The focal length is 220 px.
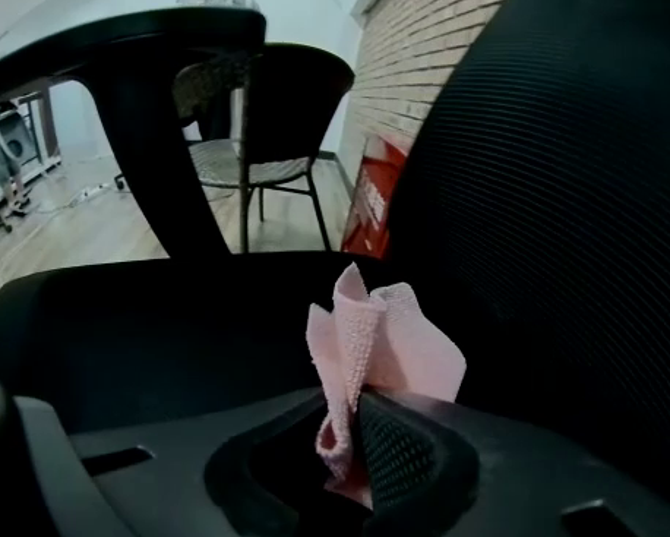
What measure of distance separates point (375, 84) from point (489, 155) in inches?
56.59

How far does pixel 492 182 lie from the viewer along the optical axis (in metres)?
0.11

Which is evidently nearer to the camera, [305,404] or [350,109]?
[305,404]

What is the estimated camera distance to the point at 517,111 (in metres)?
0.09

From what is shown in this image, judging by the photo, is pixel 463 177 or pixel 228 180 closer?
pixel 463 177

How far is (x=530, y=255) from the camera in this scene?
9.7 centimetres

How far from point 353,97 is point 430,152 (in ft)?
6.69

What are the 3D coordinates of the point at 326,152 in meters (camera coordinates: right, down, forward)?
(-0.099, -1.295, 2.309)

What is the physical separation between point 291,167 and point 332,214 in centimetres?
72.6

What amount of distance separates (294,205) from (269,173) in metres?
0.77

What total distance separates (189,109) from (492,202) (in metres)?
0.54

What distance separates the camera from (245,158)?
0.45 metres

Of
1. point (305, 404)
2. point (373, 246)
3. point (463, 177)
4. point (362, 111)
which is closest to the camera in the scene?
point (305, 404)

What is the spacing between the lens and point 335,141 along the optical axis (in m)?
2.21

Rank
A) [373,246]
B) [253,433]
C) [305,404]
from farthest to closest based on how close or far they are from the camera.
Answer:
[373,246] > [305,404] > [253,433]

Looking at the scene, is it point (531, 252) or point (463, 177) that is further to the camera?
point (463, 177)

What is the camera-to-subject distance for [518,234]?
10.2 centimetres

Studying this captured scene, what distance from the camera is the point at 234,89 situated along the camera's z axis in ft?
1.11

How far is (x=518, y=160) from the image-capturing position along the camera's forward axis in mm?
93

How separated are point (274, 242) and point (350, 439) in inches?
39.39

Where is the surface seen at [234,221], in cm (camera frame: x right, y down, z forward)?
(-51.9, -24.2, 108.1)

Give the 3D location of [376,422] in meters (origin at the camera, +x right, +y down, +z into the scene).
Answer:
(0.017, 0.067, 0.083)

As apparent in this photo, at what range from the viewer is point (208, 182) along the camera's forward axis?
1.702ft
